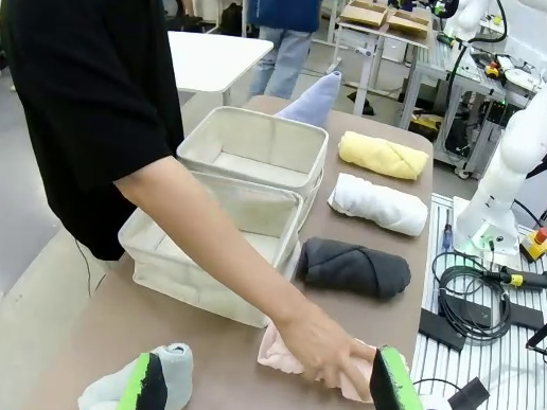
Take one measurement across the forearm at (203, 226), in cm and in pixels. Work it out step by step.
Actual span: about 27.4 cm
Opposite edges: (142, 169), (295, 313)
Span in the image = sqrt((295 - 142)^2 + (313 - 169)^2) = 210 px
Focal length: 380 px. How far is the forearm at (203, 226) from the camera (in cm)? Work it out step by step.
Distance from the camera = focal length * actual span / span in the image = 380 * 27.4 / 210 = 49.6 cm
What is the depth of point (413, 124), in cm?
249.5
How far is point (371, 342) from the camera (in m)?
0.653
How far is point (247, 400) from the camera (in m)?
0.581
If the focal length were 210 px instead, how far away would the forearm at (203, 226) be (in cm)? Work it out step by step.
Distance from the camera = focal length * actual span / span in the image = 210 * 27.4 / 210 = 27.4 cm
